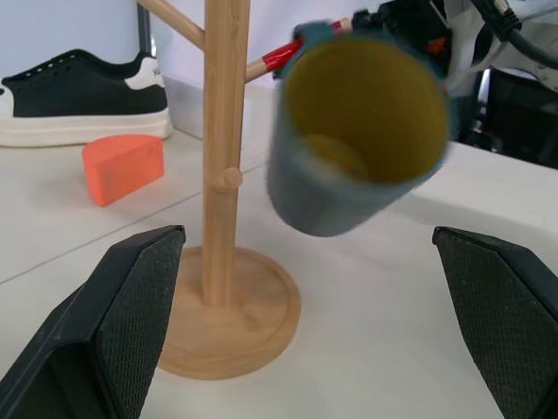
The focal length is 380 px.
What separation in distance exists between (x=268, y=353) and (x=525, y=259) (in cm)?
19.6

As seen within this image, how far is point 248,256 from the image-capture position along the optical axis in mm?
315

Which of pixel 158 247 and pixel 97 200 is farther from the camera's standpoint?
pixel 97 200

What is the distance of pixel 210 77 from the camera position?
0.178 meters

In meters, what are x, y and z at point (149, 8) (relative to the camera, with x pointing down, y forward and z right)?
(-0.090, 0.164, -0.058)

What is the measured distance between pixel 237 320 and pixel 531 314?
0.213m

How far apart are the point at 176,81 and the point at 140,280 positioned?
507mm

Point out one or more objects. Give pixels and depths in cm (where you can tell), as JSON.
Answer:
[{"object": "orange wedge", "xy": [121, 167], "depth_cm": 38.8}, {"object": "mug", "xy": [353, 144]}]

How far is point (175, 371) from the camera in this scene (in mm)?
229

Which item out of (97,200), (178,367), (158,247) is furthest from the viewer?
(97,200)

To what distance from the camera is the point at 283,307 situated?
10.78 inches

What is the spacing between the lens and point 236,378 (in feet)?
0.756

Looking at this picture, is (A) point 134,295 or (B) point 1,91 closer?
(A) point 134,295

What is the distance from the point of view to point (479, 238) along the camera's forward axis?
3.36 inches

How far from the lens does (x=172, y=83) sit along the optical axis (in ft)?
1.740

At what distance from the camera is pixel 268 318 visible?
263 millimetres

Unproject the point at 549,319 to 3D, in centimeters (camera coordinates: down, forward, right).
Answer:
(1.9, 6.3, 4.6)
